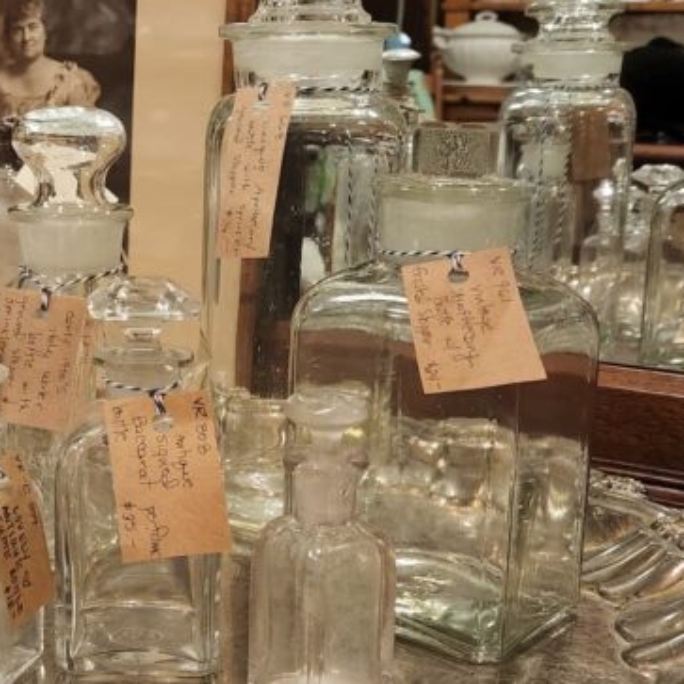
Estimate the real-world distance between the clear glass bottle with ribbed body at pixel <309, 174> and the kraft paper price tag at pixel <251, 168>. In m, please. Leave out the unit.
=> 0.062
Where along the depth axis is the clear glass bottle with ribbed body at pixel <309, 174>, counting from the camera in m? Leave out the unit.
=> 0.766
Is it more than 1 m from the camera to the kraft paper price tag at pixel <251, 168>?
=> no
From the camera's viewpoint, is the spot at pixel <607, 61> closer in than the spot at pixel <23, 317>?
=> no
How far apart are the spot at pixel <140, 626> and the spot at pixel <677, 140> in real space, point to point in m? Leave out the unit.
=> 0.432
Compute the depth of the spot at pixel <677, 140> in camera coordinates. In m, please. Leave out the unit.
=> 0.898
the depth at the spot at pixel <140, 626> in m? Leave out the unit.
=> 0.655
